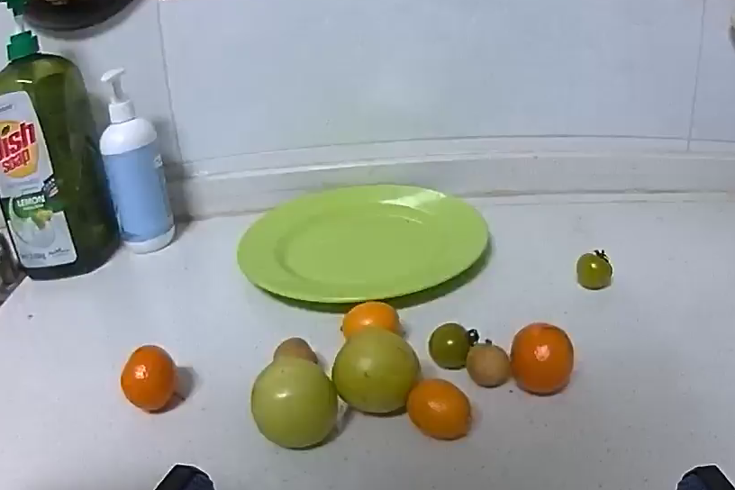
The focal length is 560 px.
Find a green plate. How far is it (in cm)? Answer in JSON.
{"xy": [365, 242], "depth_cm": 49.2}
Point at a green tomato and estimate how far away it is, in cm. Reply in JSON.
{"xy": [294, 401], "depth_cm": 27.9}
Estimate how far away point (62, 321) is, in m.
0.404
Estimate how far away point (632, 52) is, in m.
0.535
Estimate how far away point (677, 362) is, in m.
0.355
